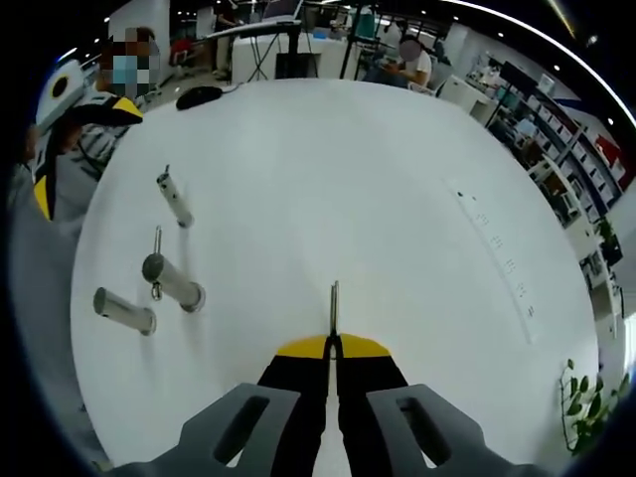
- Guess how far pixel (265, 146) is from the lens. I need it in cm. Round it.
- It's roughly 26 cm from the lens.
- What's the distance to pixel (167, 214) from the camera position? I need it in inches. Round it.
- Depth: 7 in.
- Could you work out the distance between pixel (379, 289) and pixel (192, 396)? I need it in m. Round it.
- Estimated: 0.19 m.
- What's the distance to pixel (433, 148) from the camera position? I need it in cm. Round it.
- Its depth is about 34 cm.
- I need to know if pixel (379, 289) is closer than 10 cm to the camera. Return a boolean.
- false
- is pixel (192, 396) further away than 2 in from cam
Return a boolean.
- true
